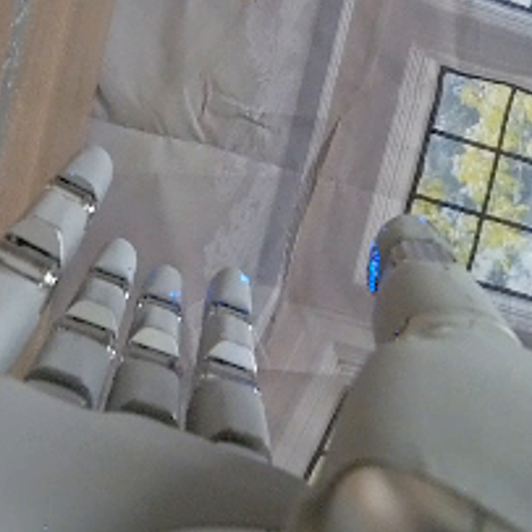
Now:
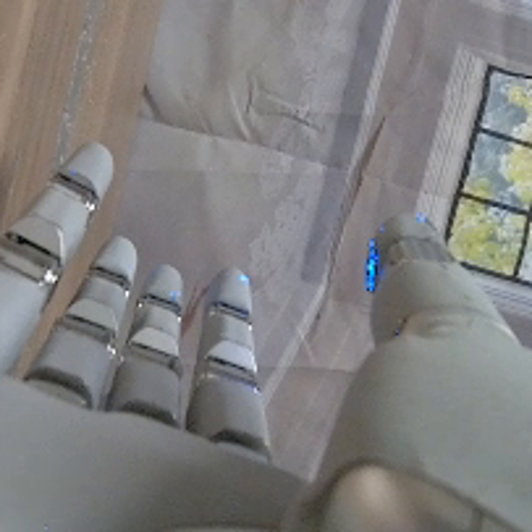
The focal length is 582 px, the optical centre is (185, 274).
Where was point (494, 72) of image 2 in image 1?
[446, 73]
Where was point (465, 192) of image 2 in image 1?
[418, 193]
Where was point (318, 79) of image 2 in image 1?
[272, 80]
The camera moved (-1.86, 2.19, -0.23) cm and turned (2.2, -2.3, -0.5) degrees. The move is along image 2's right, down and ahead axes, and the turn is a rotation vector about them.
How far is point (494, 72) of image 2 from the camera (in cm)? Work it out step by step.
Match in image 1: (446, 73)
Lens distortion: small, but non-square pixels can throw off triangulation
Estimated depth ≈ 50.6 cm
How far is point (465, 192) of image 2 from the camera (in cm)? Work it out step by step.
Match in image 1: (418, 193)
Lens distortion: small, but non-square pixels can throw off triangulation
Estimated depth ≈ 50.6 cm
